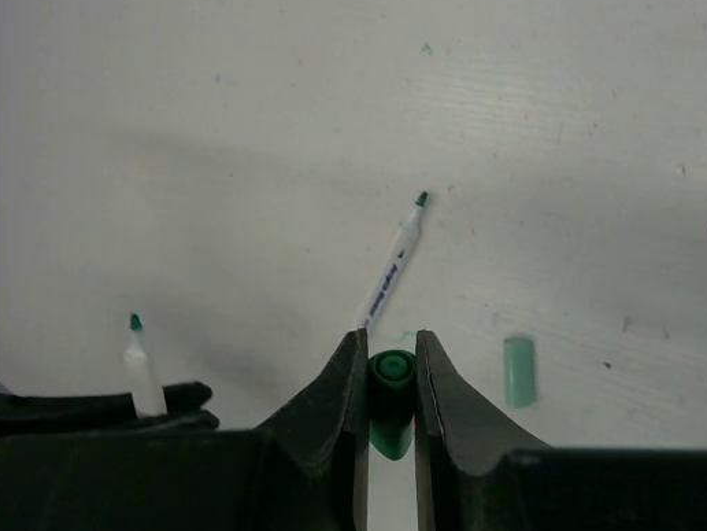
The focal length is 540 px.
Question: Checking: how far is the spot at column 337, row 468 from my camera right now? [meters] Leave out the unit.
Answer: 0.064

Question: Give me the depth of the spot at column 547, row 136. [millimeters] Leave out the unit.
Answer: 228

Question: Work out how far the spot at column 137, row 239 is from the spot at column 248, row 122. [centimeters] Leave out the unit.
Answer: 15.4

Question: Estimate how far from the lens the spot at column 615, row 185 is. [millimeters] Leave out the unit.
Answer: 213

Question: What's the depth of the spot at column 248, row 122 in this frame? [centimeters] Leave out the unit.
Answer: 34.4

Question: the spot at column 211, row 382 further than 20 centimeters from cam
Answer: yes

